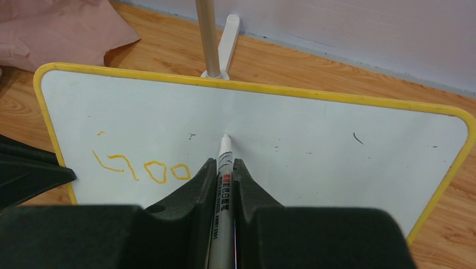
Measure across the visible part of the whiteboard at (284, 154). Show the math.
Physical size ≈ 34.4 cm
Opposite edges: (52, 132), (448, 171)
Size in the image = √((448 - 52)² + (171 - 132)²) = 398 px
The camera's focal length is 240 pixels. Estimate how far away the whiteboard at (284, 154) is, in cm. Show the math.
Distance from the camera = focal length · physical size / size in the image = 240 · 34.4 / 398 = 20.7 cm
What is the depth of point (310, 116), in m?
0.19
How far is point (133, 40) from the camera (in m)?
0.53
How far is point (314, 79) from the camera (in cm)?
48.5
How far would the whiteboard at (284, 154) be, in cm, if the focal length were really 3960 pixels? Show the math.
Distance from the camera = focal length · physical size / size in the image = 3960 · 34.4 / 398 = 342.3 cm
